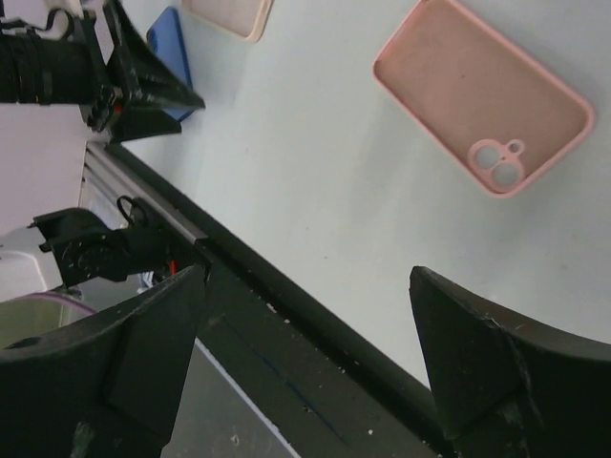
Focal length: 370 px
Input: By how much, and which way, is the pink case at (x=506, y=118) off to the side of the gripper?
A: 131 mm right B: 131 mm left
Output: A
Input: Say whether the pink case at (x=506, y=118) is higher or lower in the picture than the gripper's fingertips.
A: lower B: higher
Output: B
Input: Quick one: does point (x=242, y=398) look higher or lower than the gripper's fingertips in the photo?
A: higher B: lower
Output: B
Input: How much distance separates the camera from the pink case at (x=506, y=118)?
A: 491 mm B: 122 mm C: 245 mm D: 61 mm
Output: C
